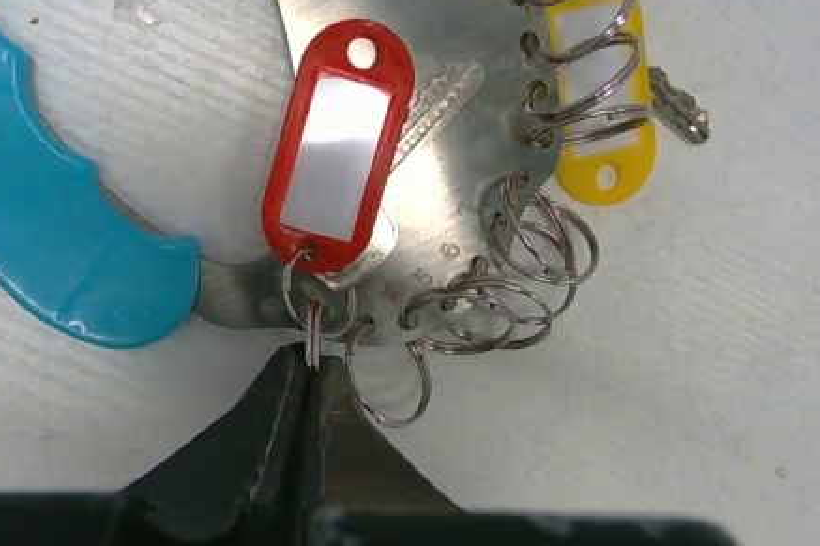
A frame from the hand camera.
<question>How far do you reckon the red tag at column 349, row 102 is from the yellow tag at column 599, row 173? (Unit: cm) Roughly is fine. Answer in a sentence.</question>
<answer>Measured in 3D, the distance from the red tag at column 349, row 102 to the yellow tag at column 599, row 173 is 6 cm.</answer>
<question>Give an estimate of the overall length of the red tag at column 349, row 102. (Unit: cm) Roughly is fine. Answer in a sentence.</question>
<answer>Measured end to end, the red tag at column 349, row 102 is approximately 5 cm.</answer>
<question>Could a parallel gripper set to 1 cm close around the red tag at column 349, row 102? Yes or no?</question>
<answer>No</answer>
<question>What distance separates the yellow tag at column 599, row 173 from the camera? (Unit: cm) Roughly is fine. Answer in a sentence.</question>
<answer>The camera is separated from the yellow tag at column 599, row 173 by 16 cm.</answer>
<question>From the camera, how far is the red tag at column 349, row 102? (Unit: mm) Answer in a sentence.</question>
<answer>In camera coordinates, the red tag at column 349, row 102 has a depth of 139 mm.</answer>
